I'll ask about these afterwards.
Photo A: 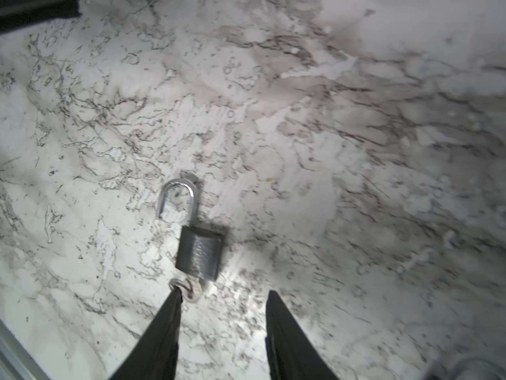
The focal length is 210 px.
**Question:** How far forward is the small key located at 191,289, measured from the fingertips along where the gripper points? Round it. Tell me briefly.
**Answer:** Looks like 4 centimetres.

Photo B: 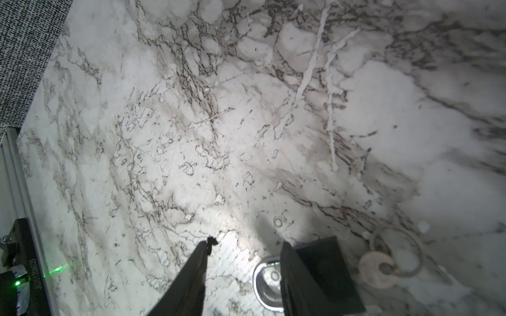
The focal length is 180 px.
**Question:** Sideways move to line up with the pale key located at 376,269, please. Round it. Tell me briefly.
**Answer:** 7 centimetres right, roughly.

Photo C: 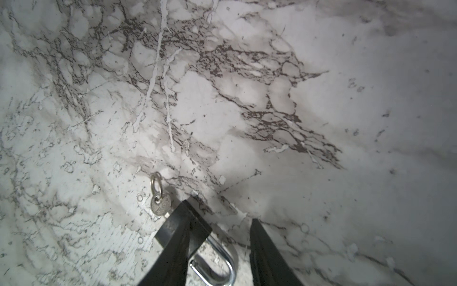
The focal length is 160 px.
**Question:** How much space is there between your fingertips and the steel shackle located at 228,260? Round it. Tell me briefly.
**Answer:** The steel shackle located at 228,260 is 3 centimetres away.

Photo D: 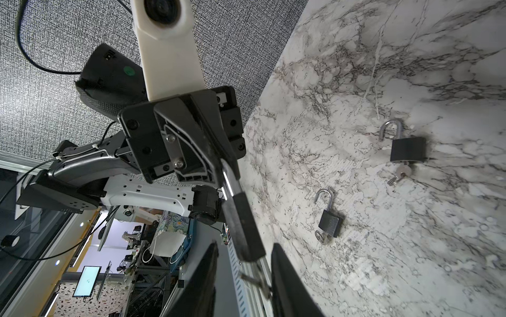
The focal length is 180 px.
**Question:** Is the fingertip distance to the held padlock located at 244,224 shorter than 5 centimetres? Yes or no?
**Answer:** Yes.

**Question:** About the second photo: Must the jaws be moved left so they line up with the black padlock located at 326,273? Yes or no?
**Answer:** No.

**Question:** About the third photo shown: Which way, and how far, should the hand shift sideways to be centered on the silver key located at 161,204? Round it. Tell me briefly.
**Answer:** It's 5 centimetres left.

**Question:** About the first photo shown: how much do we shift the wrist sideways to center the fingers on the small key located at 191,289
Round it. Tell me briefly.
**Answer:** 2 centimetres left to line up with the small key located at 191,289.

